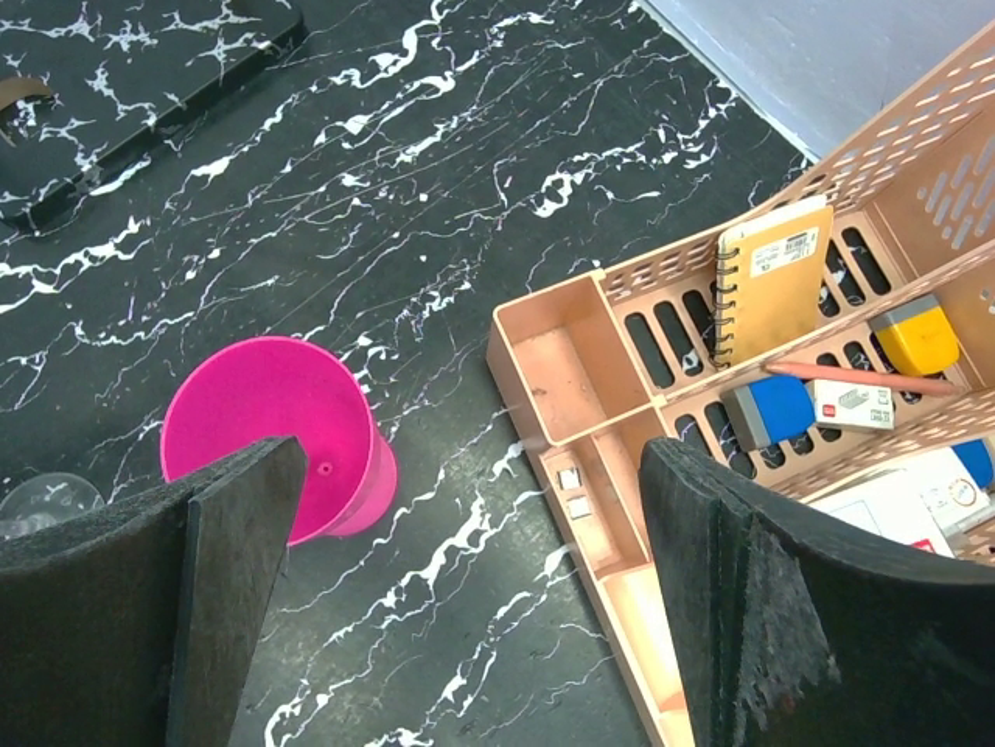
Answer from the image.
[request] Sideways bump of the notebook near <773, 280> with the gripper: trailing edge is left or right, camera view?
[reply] left
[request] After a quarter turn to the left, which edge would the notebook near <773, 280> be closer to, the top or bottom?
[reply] top
